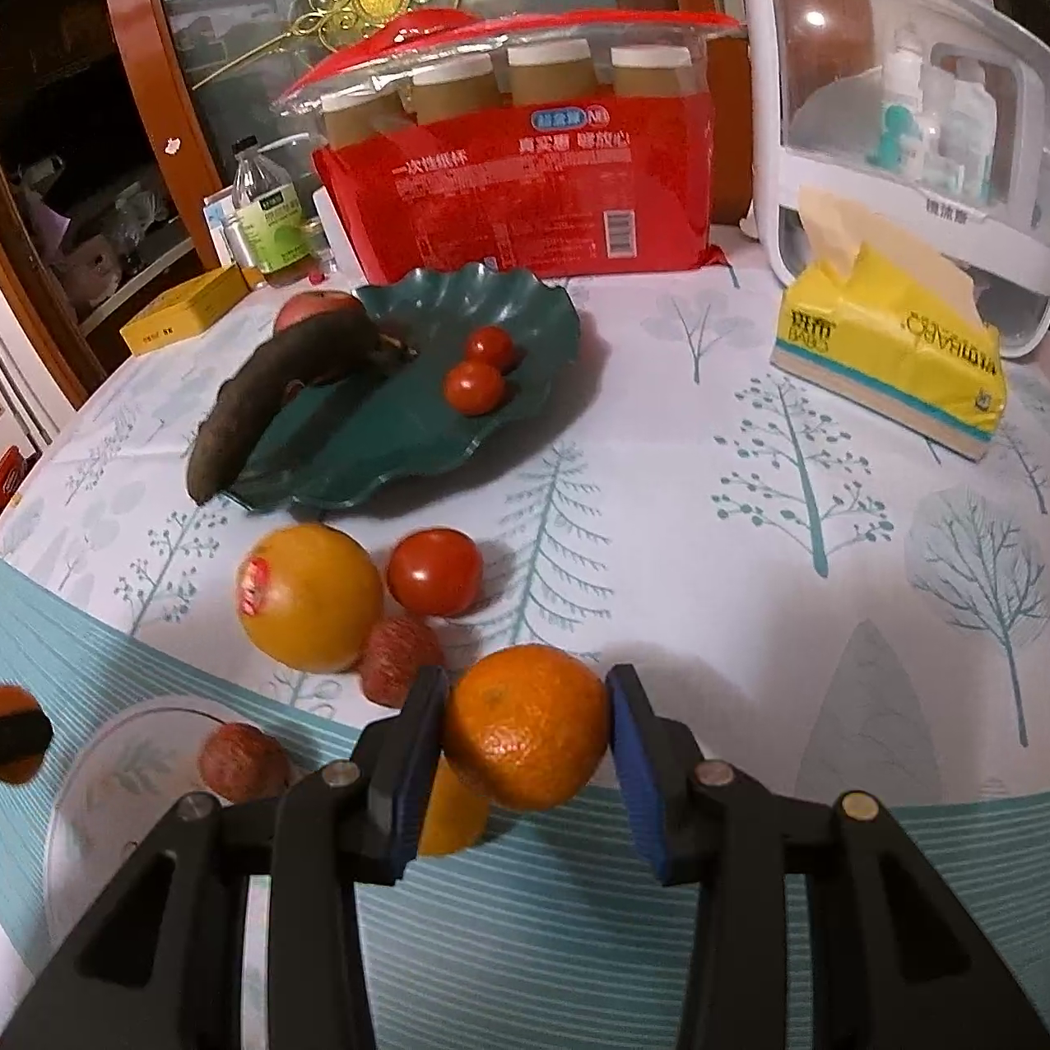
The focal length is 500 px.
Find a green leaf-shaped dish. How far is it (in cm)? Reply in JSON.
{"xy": [392, 440], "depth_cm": 25.2}
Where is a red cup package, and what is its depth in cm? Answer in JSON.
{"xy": [523, 195], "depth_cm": 29.0}
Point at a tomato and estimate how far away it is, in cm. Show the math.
Pixel: (434, 572)
Opposite edges: (385, 573), (483, 573)
Apparent span = 483 - 385 = 98 px
Actual span ≈ 3.6 cm
Depth = focal length × actual span / apparent span = 500 × 3.6 / 98 = 18.4 cm
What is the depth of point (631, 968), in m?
0.106
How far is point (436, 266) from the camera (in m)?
0.346
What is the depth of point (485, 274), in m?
0.323
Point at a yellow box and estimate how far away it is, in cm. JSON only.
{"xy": [182, 308], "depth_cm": 44.1}
